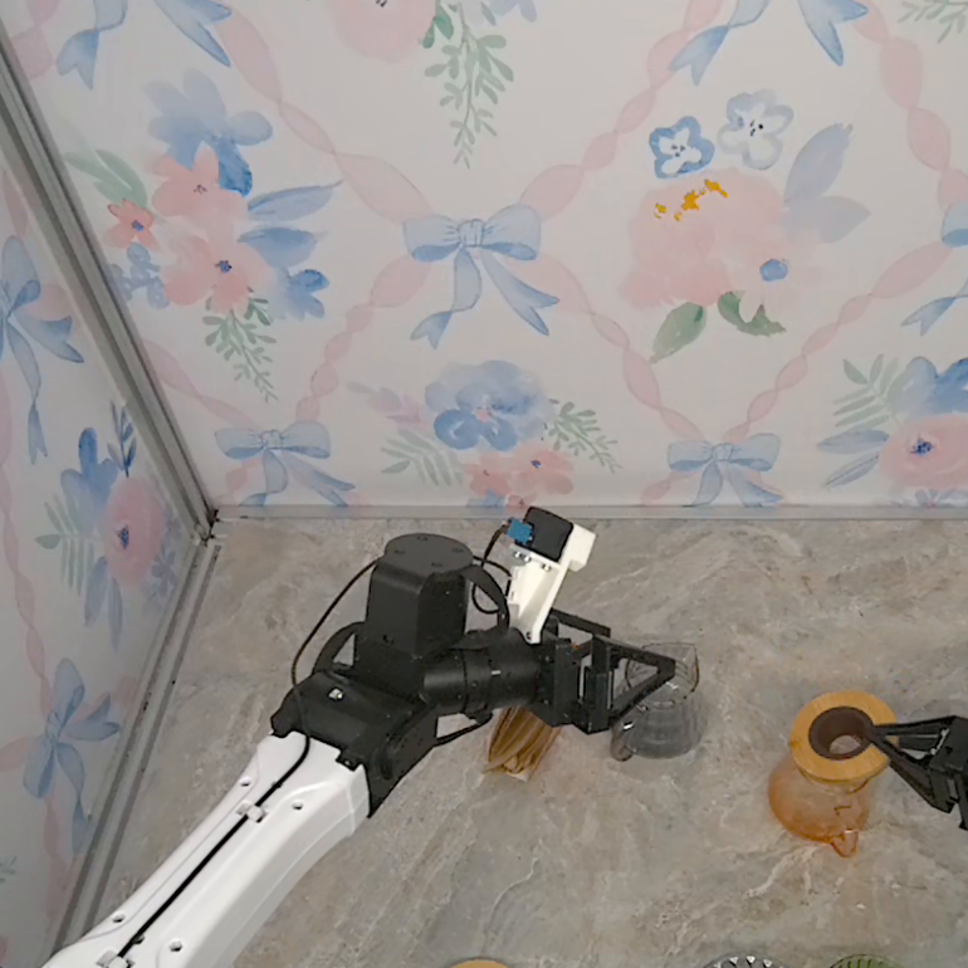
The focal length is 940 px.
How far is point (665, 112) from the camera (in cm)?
90.3
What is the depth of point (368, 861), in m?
0.938
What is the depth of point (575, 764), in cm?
100.7
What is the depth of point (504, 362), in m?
1.113
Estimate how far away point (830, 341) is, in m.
1.095
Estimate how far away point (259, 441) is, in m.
1.202
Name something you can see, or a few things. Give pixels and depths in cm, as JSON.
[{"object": "orange glass carafe", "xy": [812, 815], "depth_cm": 97.3}, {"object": "coffee filter pack orange clip", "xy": [518, 743], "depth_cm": 97.0}, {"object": "grey glass carafe", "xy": [670, 722], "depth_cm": 97.2}]
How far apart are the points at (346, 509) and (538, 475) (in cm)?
27.1
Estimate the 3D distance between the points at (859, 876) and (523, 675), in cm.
46.5
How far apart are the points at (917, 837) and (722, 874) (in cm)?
20.6
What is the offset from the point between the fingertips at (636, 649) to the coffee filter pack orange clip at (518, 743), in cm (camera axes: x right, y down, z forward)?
-11.2, 10.7, 22.9
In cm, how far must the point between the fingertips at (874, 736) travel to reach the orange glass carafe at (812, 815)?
15.5
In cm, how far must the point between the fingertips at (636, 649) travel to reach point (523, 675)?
11.6
